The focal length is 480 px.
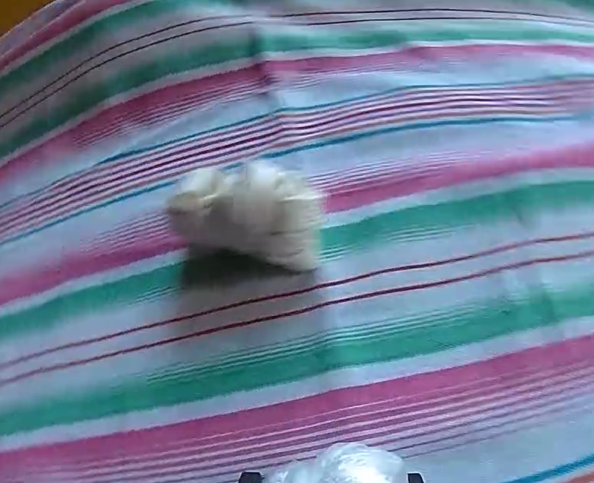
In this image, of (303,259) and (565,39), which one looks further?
(565,39)

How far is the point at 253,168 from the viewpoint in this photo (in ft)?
0.50

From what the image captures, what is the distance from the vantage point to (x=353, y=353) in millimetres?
142

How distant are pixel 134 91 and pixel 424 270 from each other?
18.3 cm

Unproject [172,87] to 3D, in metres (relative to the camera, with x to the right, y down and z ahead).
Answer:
(-0.066, -0.085, 0.240)

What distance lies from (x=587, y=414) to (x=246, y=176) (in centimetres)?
12.9

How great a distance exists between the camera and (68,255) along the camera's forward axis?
0.632ft

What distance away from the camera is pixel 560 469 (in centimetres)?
10.7

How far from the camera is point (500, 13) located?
0.26 metres

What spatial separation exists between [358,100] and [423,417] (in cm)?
15.0

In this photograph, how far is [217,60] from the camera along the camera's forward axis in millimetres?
241

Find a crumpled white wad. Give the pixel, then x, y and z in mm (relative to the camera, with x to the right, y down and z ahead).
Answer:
(252, 216), at (-14, -8, 150)

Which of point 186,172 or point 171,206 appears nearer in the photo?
point 171,206

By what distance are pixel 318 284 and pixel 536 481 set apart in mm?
94

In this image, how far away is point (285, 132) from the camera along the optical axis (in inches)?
8.27

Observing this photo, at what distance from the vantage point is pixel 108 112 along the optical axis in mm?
243

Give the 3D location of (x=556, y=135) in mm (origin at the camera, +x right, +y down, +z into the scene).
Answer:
(114, -54, 188)

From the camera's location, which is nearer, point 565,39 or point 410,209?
point 410,209
